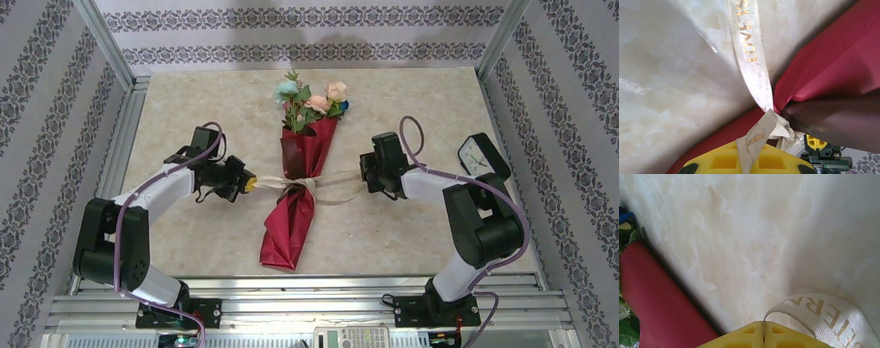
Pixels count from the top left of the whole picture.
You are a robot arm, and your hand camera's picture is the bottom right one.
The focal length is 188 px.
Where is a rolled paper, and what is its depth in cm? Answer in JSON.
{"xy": [656, 306], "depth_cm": 18.0}
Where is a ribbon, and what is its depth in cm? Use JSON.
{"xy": [832, 323], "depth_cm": 8.7}
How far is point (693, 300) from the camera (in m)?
0.217
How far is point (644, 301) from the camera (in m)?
0.184
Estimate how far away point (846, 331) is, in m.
0.087
